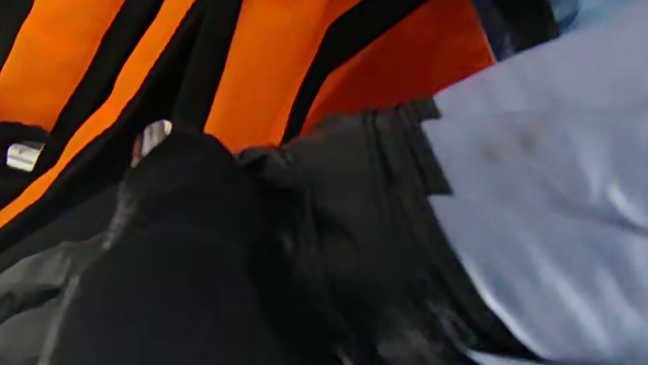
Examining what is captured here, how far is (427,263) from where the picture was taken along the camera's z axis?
8.0cm

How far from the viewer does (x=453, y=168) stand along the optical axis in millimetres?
84

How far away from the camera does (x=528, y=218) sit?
0.252 feet

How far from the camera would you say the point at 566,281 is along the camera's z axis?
0.073m

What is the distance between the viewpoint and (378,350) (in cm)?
8.5

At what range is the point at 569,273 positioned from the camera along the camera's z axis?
0.073 metres

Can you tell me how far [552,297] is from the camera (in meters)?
0.074

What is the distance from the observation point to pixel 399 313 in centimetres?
8.2
